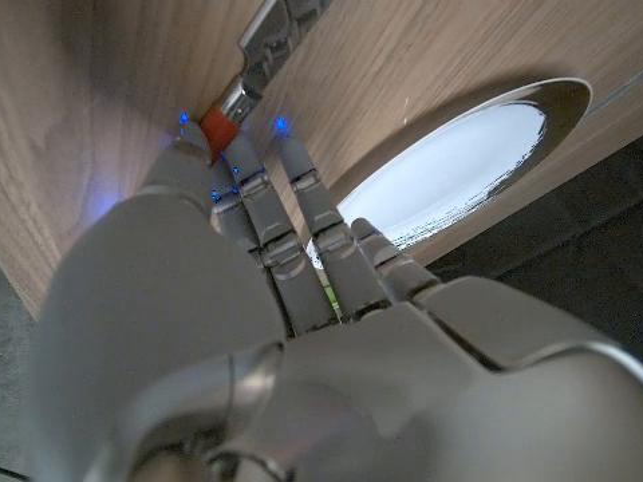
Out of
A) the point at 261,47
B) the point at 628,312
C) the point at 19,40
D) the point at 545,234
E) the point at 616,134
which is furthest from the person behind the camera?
the point at 545,234

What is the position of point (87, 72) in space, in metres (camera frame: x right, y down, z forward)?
(-0.067, -0.044, 0.078)

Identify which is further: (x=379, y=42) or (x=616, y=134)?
(x=616, y=134)

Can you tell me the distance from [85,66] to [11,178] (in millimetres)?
51

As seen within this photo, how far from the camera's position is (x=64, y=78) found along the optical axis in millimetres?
76

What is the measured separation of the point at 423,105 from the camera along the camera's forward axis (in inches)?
6.08

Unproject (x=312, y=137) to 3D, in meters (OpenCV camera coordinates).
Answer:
(-0.005, -0.044, 0.139)

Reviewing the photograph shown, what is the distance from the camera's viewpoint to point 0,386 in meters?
0.965

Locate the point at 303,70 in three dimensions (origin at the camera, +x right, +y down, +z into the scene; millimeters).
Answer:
(-7, -56, 109)

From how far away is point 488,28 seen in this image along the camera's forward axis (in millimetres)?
132

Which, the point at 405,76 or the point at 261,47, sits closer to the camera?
the point at 261,47

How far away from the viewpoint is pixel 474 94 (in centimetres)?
16.5

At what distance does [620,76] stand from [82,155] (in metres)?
0.299

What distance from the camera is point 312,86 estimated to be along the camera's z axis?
11.6 cm

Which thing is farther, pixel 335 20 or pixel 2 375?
pixel 2 375

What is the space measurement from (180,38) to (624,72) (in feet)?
0.855

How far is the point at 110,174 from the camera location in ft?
0.350

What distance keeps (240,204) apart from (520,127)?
0.621 ft

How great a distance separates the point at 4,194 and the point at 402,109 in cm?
16.8

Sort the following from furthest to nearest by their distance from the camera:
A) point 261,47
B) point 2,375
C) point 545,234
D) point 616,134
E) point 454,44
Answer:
point 2,375, point 545,234, point 616,134, point 454,44, point 261,47

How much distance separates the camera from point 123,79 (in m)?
0.083

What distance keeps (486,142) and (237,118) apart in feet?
0.551

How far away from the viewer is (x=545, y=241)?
23.66 inches
